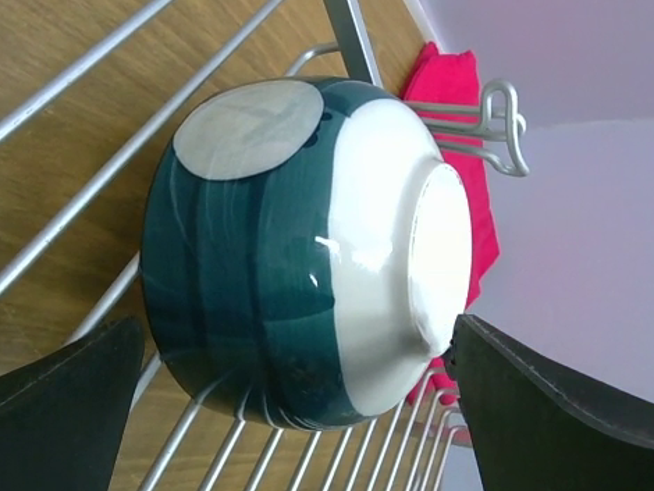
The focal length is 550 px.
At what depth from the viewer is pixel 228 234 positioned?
123 mm

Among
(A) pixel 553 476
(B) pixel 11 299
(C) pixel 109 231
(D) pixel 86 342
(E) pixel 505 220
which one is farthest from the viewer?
(E) pixel 505 220

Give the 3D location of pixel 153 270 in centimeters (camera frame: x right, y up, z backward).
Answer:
(-4.2, -0.6, -13.1)

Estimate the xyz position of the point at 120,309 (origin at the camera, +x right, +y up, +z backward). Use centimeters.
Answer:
(-7.3, -2.3, -19.0)

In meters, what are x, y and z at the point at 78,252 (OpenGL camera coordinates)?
(-0.081, -0.002, -0.176)

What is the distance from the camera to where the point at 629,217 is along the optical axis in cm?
54.6

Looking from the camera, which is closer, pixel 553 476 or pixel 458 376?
pixel 553 476

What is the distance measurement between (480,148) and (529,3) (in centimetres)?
28.5

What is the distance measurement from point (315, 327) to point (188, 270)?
32mm

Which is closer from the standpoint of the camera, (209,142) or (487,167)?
(209,142)

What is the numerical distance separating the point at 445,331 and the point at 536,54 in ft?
1.40

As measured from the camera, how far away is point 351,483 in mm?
335

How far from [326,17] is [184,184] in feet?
0.70

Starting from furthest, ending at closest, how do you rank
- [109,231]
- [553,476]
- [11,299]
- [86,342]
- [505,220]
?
1. [505,220]
2. [109,231]
3. [11,299]
4. [86,342]
5. [553,476]

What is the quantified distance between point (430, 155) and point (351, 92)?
0.090ft

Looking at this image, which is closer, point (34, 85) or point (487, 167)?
point (34, 85)

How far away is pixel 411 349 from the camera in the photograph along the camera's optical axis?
0.459ft

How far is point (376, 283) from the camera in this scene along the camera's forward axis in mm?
127

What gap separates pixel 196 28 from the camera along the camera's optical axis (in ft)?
0.72

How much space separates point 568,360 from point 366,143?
482 millimetres

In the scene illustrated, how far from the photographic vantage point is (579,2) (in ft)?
1.39

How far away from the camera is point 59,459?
0.10 meters

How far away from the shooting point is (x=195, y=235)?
126 millimetres
